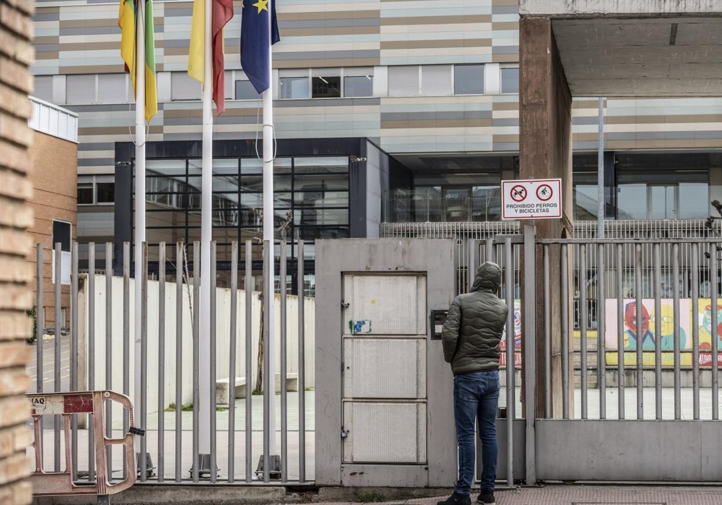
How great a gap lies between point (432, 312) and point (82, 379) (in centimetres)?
626

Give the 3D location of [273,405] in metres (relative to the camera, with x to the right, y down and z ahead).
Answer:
(-0.79, 1.37, 8.72)

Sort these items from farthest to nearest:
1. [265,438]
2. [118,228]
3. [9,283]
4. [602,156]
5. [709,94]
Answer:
[118,228] > [602,156] > [709,94] > [265,438] > [9,283]

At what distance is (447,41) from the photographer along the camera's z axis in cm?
4462

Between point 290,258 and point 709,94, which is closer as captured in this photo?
point 709,94

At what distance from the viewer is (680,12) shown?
976 cm

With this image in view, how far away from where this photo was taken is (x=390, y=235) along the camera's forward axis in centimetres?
4153

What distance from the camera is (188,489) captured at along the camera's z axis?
27.9 feet

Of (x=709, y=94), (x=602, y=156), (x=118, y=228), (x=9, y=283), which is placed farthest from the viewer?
(x=118, y=228)

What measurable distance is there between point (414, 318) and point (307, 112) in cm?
3744

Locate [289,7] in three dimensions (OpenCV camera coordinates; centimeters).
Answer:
(-327, -1125, 4459)

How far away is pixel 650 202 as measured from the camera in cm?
4078

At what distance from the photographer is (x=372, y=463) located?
27.6ft

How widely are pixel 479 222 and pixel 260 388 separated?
20578 millimetres

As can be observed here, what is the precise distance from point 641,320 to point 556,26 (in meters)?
3.36

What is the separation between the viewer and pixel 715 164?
46250mm

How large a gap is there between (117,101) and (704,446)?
41376mm

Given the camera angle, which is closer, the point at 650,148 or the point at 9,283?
the point at 9,283

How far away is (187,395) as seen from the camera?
17.8 m

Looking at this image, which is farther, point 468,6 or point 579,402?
point 468,6

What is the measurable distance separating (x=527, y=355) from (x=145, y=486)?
3.57 meters

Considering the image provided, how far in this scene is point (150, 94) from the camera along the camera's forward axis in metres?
11.5

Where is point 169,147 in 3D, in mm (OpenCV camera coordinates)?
(-8001, -4384, 40562)
